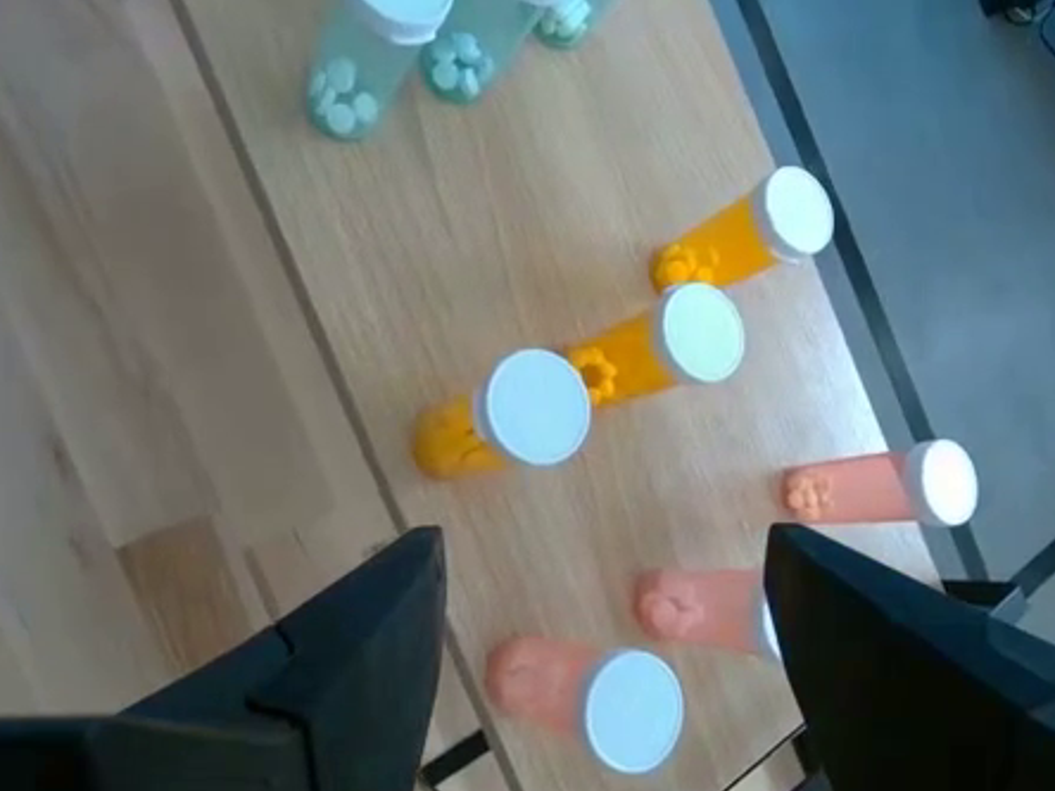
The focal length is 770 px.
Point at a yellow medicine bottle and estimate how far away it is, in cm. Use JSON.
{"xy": [775, 224], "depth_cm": 22.7}
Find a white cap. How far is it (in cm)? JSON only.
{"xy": [633, 706], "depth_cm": 17.3}
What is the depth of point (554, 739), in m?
0.228
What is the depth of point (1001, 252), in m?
2.119
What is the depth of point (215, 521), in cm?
32.8
